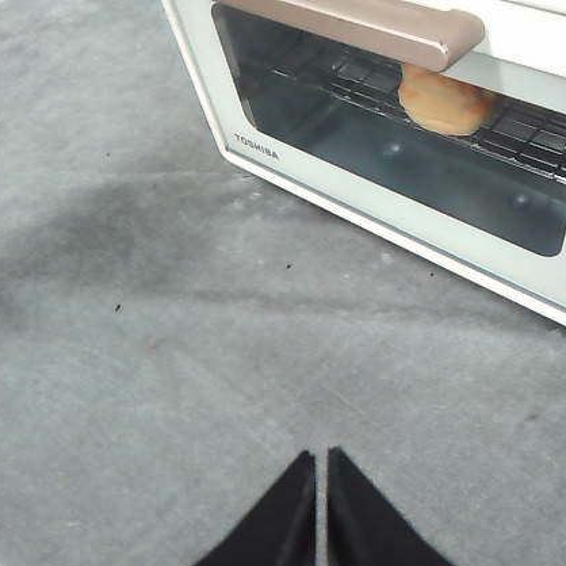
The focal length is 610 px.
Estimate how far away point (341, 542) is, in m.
0.10
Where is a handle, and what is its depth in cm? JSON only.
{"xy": [408, 33], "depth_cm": 22.9}
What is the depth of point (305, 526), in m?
0.10
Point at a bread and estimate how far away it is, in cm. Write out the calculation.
Location: (450, 107)
Endpoints: (398, 89), (485, 119)
Apparent size = sqrt((485 - 398)**2 + (119 - 89)**2) = 92 px
True size ~ 5.0 cm
Depth = focal length * true size / apparent size = 610 * 5.0 / 92 = 33.2 cm
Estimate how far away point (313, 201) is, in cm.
43.9
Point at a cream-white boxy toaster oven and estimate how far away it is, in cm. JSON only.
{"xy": [423, 111], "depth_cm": 32.6}
